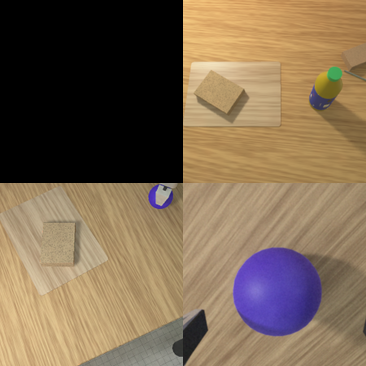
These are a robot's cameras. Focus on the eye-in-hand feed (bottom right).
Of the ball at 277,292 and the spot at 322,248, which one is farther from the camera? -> The spot at 322,248, by depth.
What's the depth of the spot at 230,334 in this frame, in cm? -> About 18.2 centimetres from the camera.
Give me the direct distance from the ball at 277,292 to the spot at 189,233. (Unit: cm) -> I'd say 10.3 centimetres.
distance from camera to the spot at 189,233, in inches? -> 5.8 inches.
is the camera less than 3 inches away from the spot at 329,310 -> no
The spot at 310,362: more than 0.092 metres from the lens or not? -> yes
